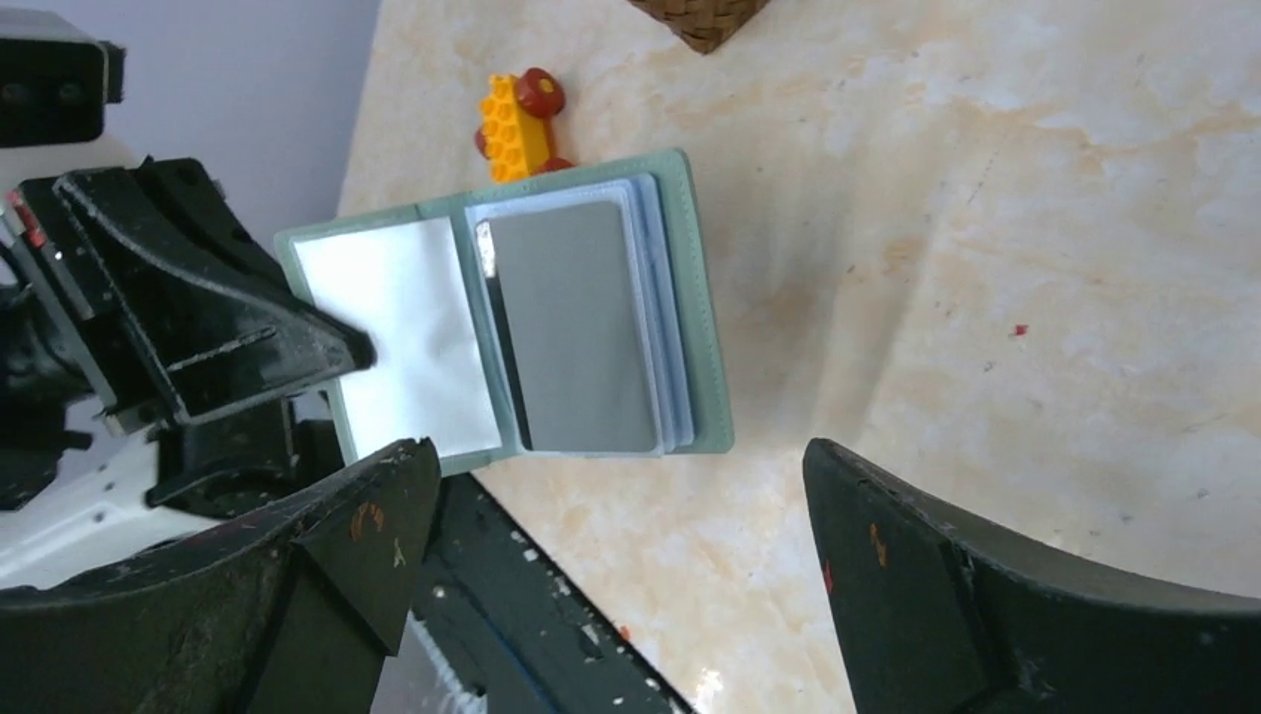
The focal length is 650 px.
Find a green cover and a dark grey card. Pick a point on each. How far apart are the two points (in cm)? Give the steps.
Green cover: pixel (663, 164), depth ~ 19.5 cm
Dark grey card: pixel (562, 264), depth ~ 20.7 cm
Offset across the image ~ 4.3 cm
Depth offset = 20.7 - 19.5 = 1.2 cm
Straight-line distance = sqrt(offset across the image**2 + depth offset**2) = sqrt(4.3**2 + 1.2**2) = 4.5 cm
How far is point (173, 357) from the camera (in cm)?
24.4
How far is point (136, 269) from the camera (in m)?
0.24
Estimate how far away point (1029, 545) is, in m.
0.09
